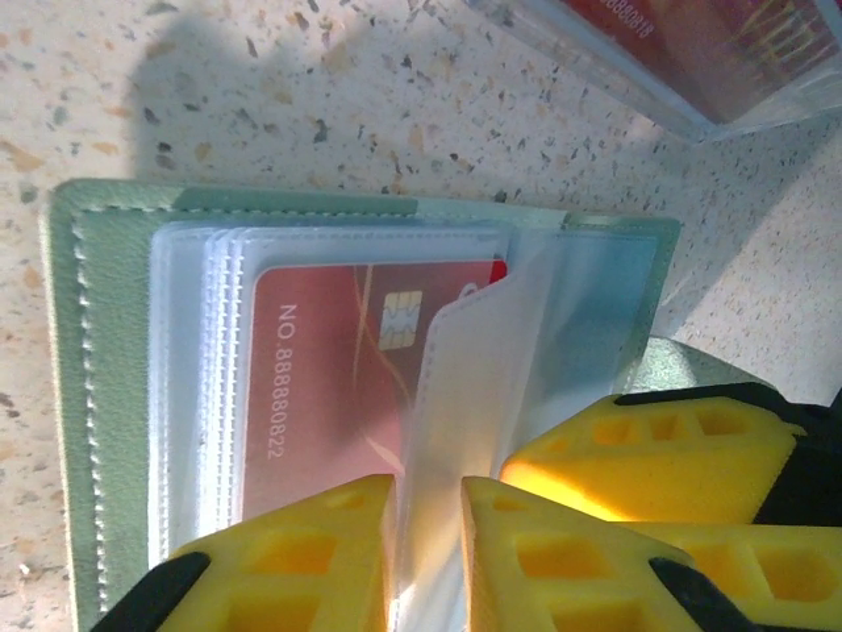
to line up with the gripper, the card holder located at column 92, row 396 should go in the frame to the right.
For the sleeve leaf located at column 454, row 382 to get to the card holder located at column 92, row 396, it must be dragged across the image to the left.
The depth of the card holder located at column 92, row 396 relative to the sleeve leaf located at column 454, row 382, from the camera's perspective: closer.
